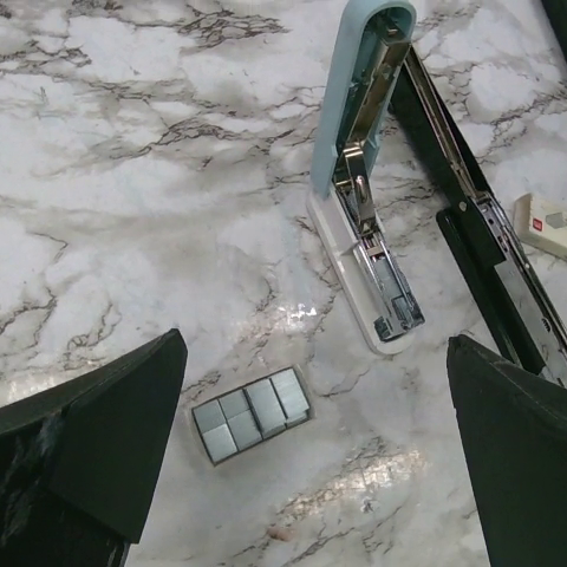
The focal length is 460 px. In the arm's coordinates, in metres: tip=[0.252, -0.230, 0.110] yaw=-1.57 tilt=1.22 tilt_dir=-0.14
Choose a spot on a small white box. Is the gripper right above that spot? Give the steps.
Small white box: at (547, 227)
Going straight down, the gripper lands at: (257, 378)
Error right in the image: about 0.193 m
Error up in the image: about 0.110 m
Image right, in the arm's axes = (cos(yaw), sin(yaw)) = (cos(-1.57), sin(-1.57)) = (0.001, -1.000)
Image up, in the arm's axes = (-sin(yaw), cos(yaw)) = (1.000, 0.001)
Move = error right * image right + error up * image up = 0.193 * (0.001, -1.000) + 0.110 * (1.000, 0.001) = (0.110, -0.193) m
New position = tip + move = (0.252, -0.230) + (0.110, -0.193) = (0.362, -0.423) m
Distance to move = sqrt(0.110^2 + (-0.193)^2) = 0.222 m
Lined up (within 0.02 m)? 0.222 >= 0.02, so no
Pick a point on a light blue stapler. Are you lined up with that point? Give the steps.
Light blue stapler: at (371, 47)
Going straight down, the gripper lands at: (257, 378)
Error right in the image: about 0.019 m
Error up in the image: about 0.122 m
Image right, in the arm's axes = (cos(yaw), sin(yaw)) = (cos(-1.57), sin(-1.57)) = (0.001, -1.000)
Image up, in the arm's axes = (-sin(yaw), cos(yaw)) = (1.000, 0.001)
Move = error right * image right + error up * image up = 0.019 * (0.001, -1.000) + 0.122 * (1.000, 0.001) = (0.122, -0.019) m
New position = tip + move = (0.252, -0.230) + (0.122, -0.019) = (0.374, -0.249) m
Distance to move = sqrt(0.122^2 + (-0.019)^2) = 0.123 m
Lined up (within 0.02 m)? 0.123 >= 0.02, so no
